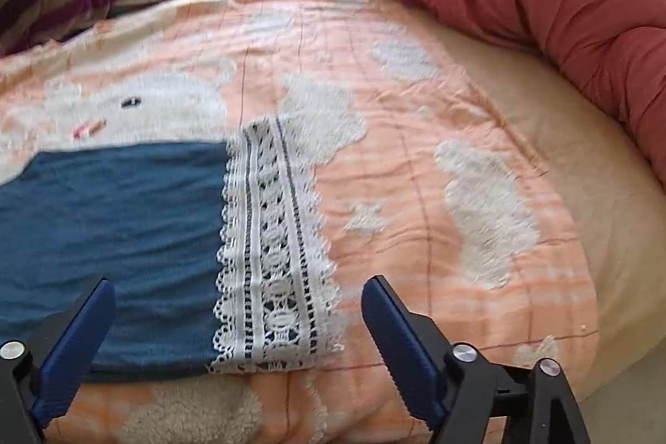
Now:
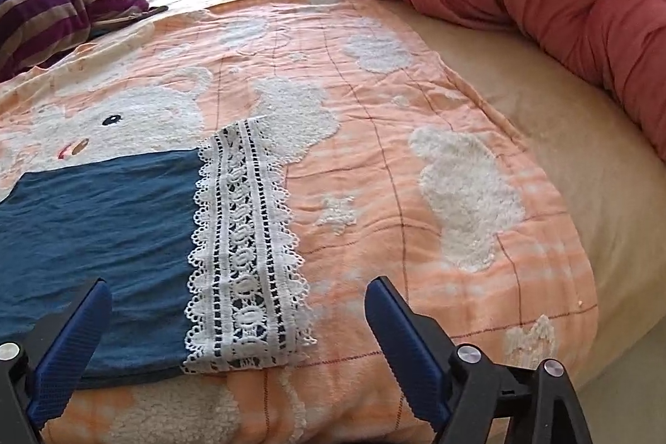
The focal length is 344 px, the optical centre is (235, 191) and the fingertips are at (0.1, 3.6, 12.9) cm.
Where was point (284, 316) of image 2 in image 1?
[317, 322]
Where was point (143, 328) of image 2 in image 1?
[165, 325]
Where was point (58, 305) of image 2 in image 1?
[74, 294]
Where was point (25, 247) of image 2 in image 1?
[38, 229]
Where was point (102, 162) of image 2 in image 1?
[122, 147]
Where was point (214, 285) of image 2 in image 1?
[245, 285]
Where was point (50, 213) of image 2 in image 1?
[65, 196]
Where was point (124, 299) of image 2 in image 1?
[146, 293]
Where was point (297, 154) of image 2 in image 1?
[324, 156]
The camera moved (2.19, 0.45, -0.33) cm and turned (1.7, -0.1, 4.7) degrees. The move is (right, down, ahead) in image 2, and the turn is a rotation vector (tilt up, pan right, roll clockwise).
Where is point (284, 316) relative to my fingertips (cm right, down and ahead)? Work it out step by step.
In image 1: (317, 322)
Lens distortion: too large to triangulate
Depth: about 16.0 cm
Right of the camera: about 2.4 cm
Down from the camera: about 6.1 cm
From the fingertips = (right, down, depth) - fingertips = (2.4, 6.1, 16.0) - (0.1, 3.6, 12.9) = (2.3, 2.5, 3.1) cm
Would closing now pinch that exact spot? no
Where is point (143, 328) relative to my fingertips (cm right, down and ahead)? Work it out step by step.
In image 1: (165, 325)
Lens distortion: too large to triangulate
Depth: about 18.7 cm
Right of the camera: about -5.5 cm
Down from the camera: about 8.1 cm
From the fingertips = (right, down, depth) - fingertips = (-5.5, 8.1, 18.7) - (0.1, 3.6, 12.9) = (-5.6, 4.5, 5.8) cm
Would closing now pinch that exact spot? no
